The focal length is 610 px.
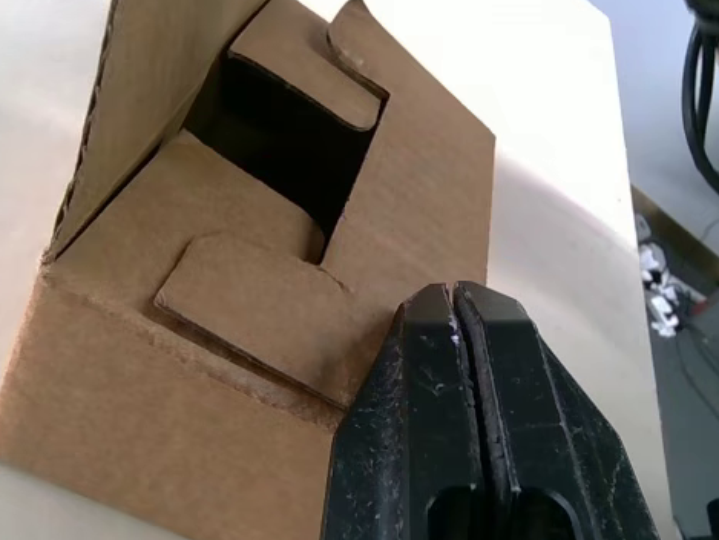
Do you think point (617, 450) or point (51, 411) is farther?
point (51, 411)

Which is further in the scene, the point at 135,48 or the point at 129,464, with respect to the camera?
the point at 129,464

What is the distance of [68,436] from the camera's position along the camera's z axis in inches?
4.01

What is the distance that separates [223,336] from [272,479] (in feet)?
0.096

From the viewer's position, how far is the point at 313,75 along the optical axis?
0.135 meters

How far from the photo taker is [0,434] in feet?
0.351

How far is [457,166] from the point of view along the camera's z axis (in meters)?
0.141

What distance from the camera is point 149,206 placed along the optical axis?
9.3cm

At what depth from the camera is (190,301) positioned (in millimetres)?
86

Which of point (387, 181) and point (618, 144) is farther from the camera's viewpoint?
point (618, 144)

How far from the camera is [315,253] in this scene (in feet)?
0.359

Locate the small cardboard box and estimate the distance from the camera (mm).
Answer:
[210, 349], 86 mm

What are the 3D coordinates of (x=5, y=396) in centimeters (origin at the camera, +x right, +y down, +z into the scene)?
(-5.6, 2.0, 9.8)

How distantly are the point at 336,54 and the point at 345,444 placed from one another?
105 mm

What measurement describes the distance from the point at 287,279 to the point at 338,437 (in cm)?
3.5

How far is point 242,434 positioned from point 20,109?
121mm

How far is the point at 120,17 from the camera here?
0.216 ft

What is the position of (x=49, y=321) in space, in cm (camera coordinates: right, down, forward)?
(-4.1, 0.7, 8.2)
